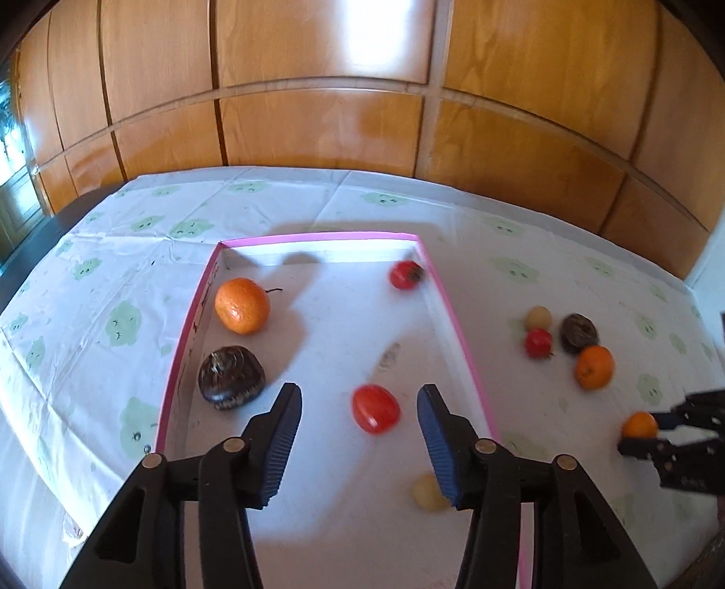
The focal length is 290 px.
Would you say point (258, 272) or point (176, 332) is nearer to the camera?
point (176, 332)

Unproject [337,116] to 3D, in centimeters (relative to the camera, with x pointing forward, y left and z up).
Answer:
(40.6, 3.9, 29.4)

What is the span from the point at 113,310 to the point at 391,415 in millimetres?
288

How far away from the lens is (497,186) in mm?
431

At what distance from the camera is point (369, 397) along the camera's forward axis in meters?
0.153

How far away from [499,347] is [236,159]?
1.807ft

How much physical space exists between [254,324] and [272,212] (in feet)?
0.650

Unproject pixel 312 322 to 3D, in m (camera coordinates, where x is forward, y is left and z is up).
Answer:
(0.216, 0.038, -0.021)

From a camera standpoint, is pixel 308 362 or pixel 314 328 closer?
pixel 308 362

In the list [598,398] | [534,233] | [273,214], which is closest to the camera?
[598,398]

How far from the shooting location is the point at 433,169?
1.457ft

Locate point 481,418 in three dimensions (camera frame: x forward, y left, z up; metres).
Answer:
(0.147, -0.070, -0.072)

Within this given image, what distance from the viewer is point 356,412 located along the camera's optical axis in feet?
0.496

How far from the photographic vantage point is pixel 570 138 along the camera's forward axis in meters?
0.329

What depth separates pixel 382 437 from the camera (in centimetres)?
15.8

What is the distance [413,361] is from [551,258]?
0.270m

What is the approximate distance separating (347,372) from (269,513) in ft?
0.344

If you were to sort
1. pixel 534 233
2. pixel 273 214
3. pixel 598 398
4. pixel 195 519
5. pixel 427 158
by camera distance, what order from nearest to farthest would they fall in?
pixel 195 519
pixel 598 398
pixel 273 214
pixel 534 233
pixel 427 158

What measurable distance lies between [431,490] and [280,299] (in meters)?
0.180

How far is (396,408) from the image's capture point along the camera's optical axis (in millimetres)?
152

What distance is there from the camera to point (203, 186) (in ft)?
1.334

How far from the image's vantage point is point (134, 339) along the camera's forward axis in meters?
0.193

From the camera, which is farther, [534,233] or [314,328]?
[534,233]
